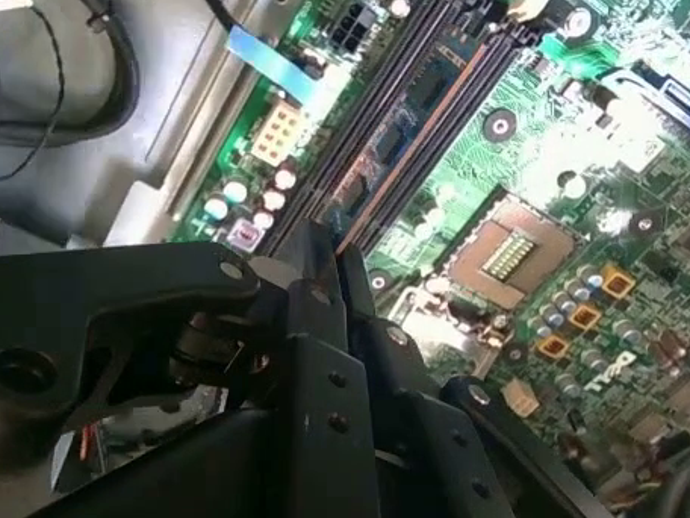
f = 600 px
The depth at pixel x=519, y=394 is 27.1cm.
Pixel x=512, y=306 is at a depth of 25.3cm.
Of pixel x=687, y=343 and pixel x=307, y=371, the one in front from the camera's view is pixel x=307, y=371.
A string stretched from pixel x=386, y=370 to pixel x=687, y=343 would measure 21.8cm.
